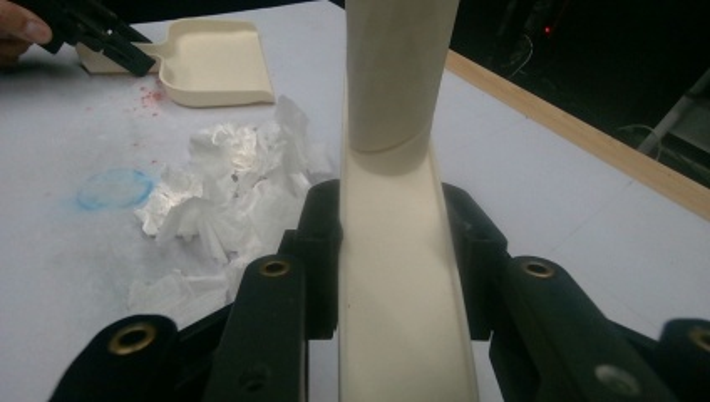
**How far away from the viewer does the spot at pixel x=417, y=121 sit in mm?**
96

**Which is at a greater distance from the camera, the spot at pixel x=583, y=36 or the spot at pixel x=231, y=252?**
spot at pixel x=583, y=36

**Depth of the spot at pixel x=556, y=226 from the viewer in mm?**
286

